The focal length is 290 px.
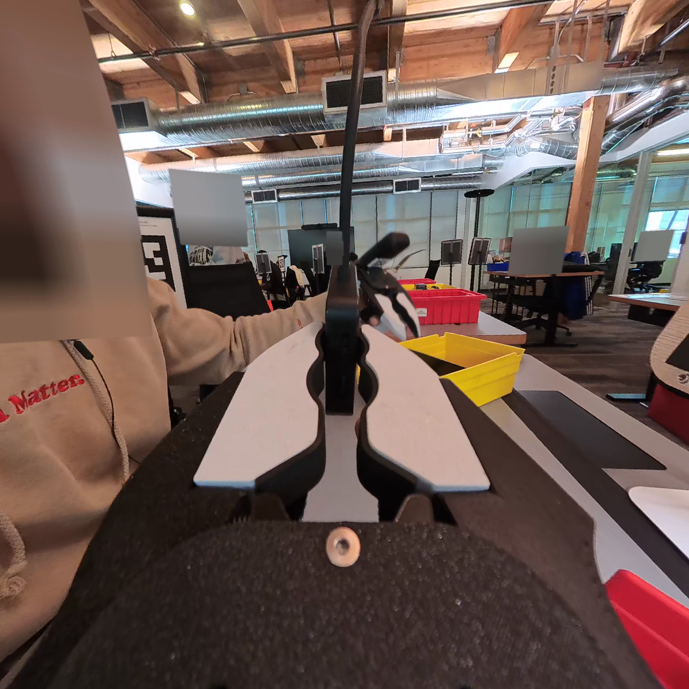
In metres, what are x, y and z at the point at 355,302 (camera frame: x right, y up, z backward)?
(0.004, 0.016, -0.113)

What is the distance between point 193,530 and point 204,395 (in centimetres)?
78.6

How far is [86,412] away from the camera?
12.71 inches

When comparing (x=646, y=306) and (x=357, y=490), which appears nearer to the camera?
(x=357, y=490)

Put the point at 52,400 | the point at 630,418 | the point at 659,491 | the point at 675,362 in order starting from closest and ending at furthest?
1. the point at 52,400
2. the point at 675,362
3. the point at 659,491
4. the point at 630,418

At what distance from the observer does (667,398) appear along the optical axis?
1.641 m

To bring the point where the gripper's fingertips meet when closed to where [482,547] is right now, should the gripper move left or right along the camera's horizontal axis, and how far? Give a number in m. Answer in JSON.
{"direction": "right", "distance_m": 0.025}

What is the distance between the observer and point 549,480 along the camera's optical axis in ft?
0.213

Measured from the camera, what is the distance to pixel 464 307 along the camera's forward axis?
104.6 cm

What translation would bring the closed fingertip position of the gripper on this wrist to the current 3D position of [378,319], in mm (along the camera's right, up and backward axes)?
(58, 35, -350)

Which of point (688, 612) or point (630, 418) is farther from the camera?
point (630, 418)

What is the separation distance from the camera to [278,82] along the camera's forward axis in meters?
3.699

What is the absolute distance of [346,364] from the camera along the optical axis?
0.122 m

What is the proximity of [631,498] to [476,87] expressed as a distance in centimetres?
412.8

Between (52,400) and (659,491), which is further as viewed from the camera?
(659,491)

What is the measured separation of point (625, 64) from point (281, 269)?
4.886 meters

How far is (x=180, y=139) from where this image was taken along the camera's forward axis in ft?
11.894

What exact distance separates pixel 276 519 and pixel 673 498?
0.530m

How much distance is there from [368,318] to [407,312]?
6.9 cm

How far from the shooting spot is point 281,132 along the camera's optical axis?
11.614 feet

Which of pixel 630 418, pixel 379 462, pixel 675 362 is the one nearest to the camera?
pixel 379 462

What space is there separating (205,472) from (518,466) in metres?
0.072

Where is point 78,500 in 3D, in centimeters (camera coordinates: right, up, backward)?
(-26.8, -15.7, -29.1)

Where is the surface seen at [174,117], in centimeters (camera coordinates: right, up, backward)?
(-196.8, 261.9, -334.1)

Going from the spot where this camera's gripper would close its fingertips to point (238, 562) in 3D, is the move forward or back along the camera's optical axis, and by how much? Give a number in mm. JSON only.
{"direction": "back", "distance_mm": 97}

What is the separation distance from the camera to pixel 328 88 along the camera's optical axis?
3.043 m

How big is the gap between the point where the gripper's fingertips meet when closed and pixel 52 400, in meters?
0.336
